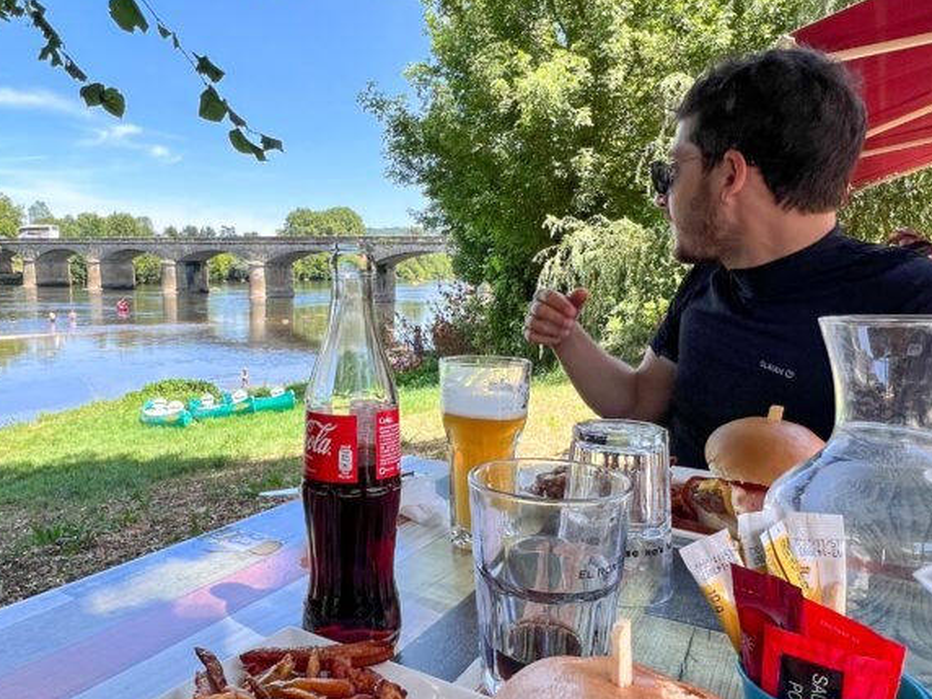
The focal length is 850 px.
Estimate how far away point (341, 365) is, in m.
0.482
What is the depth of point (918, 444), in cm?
36.5
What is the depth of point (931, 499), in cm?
35.6
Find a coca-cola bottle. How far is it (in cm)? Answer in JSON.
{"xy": [351, 470], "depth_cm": 43.0}
